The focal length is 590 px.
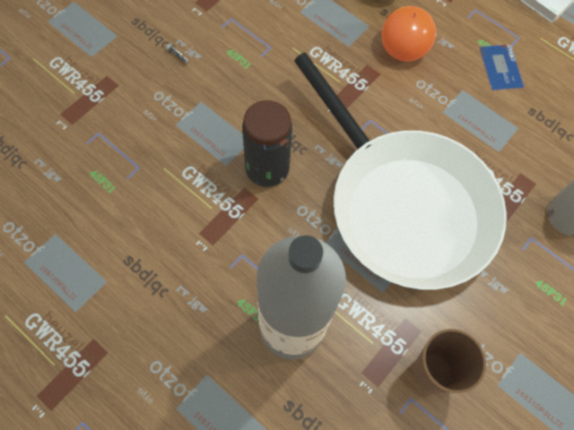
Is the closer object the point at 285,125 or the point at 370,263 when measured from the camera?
the point at 285,125

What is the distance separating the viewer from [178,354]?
2.567 feet

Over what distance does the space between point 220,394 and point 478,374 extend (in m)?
0.321

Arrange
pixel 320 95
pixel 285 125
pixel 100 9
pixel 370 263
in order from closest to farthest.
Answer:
pixel 285 125
pixel 370 263
pixel 320 95
pixel 100 9

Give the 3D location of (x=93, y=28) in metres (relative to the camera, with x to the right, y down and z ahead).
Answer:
(-0.318, -0.308, 0.980)

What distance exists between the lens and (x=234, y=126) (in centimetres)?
91.7

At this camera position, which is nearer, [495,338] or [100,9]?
[495,338]

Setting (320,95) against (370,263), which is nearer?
(370,263)

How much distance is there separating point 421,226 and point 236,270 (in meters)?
0.274

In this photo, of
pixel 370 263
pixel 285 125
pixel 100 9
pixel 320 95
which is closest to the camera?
pixel 285 125

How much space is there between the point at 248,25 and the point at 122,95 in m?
0.240

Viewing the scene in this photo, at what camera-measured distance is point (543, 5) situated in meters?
1.006

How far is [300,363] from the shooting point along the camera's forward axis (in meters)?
0.783

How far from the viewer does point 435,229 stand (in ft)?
2.811

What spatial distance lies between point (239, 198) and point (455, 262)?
32.1cm

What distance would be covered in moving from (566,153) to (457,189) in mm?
189

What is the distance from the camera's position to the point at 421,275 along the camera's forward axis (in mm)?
830

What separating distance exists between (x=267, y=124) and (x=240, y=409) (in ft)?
1.202

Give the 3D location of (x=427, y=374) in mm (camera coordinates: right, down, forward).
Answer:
(162, 185, 687)

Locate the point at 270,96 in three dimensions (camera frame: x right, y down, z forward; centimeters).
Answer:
(-2.6, -18.8, 94.0)

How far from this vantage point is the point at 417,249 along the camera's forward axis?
2.770 ft

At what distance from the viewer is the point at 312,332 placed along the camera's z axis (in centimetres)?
63.4

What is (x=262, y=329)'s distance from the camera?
721 millimetres
